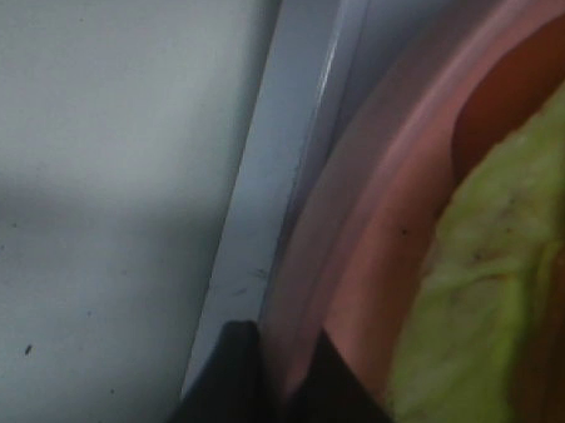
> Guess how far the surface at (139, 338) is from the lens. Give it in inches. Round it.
About 8 inches
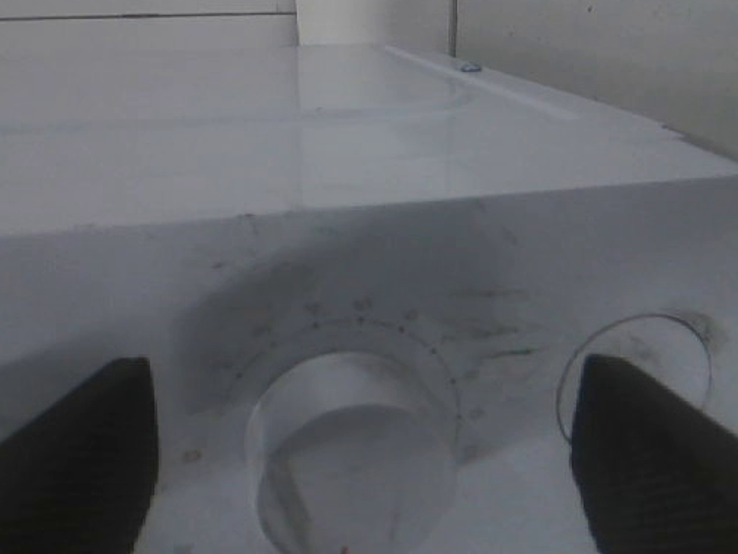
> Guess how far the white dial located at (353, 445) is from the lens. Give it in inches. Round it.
About 5 inches
